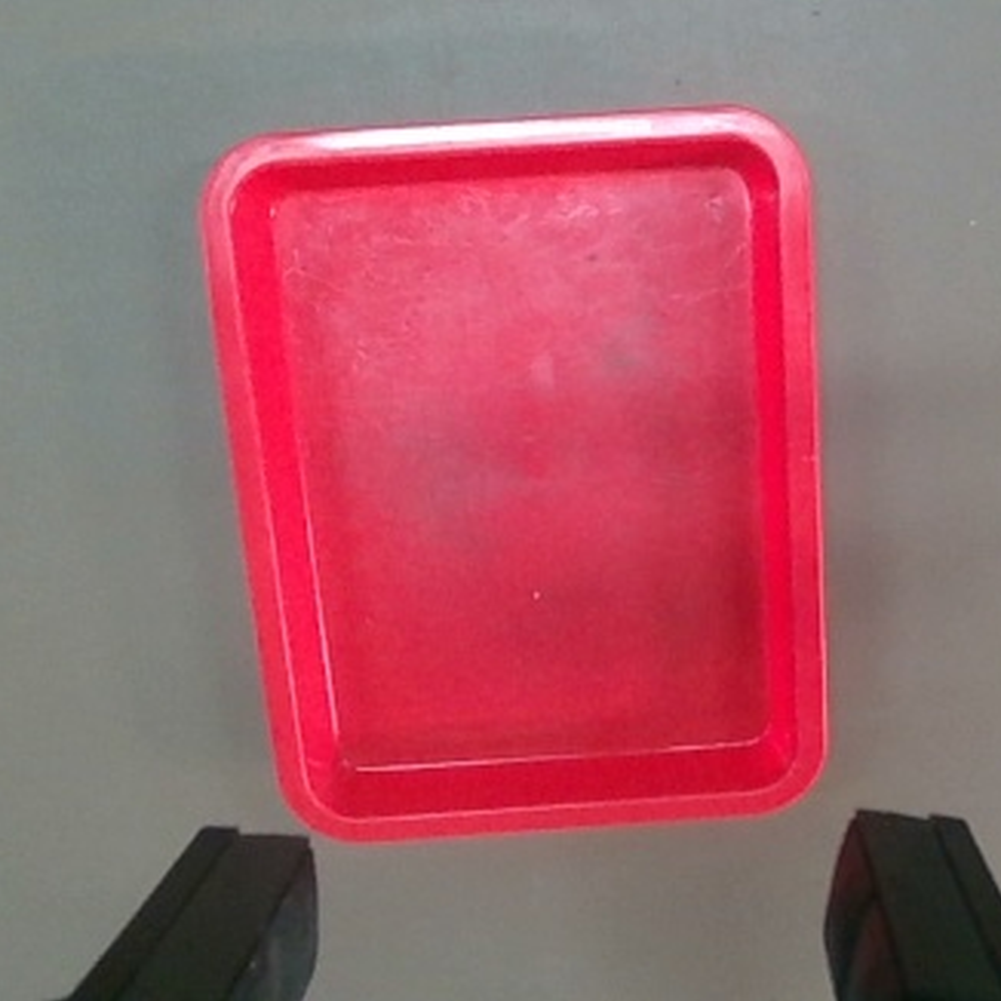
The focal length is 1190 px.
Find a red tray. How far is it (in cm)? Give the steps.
Location: (517, 342)
Endpoints: (501, 124), (545, 826)
Apparent size = sqrt((545 - 501)^2 + (826 - 124)^2) = 703 px
Actual size ≈ 32.7 cm
Distance = focal length * actual size / apparent size = 1190 * 32.7 / 703 = 55.4 cm
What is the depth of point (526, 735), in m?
0.596
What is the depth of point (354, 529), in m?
0.570
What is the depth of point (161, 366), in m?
0.552
